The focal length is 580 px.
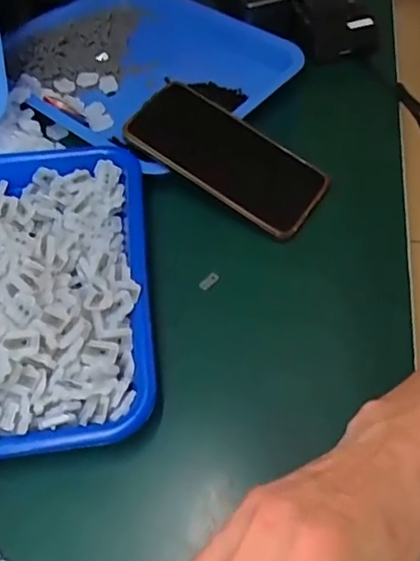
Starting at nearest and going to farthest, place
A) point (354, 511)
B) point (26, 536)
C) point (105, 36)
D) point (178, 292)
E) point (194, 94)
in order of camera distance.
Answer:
point (354, 511) → point (26, 536) → point (178, 292) → point (194, 94) → point (105, 36)

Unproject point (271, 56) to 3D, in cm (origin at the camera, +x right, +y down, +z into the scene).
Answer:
(6.3, -22.9, 57.7)

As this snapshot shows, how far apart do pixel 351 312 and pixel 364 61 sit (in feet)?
0.92

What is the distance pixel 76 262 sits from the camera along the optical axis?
0.42m

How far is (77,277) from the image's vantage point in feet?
1.39

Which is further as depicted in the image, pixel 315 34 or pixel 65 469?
pixel 315 34

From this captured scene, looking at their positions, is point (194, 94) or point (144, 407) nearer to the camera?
point (144, 407)

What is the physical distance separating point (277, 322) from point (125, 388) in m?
0.13

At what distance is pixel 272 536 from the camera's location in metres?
0.23

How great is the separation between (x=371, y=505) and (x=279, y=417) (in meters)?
0.18

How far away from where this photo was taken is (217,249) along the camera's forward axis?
455 millimetres

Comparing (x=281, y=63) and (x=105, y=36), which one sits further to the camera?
(x=105, y=36)

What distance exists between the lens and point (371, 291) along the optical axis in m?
0.45

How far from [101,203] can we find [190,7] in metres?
0.28

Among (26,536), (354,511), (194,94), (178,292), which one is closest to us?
(354,511)

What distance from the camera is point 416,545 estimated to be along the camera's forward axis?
0.816 ft

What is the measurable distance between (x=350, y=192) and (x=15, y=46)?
0.39m

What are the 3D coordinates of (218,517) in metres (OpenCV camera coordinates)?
(0.005, 0.136, 0.348)

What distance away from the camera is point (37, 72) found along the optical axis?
22.99 inches

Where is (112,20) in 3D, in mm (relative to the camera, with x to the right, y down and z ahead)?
(-110, -293, 641)

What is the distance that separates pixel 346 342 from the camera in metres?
0.43

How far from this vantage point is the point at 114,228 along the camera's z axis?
464mm

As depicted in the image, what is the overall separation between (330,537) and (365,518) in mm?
21
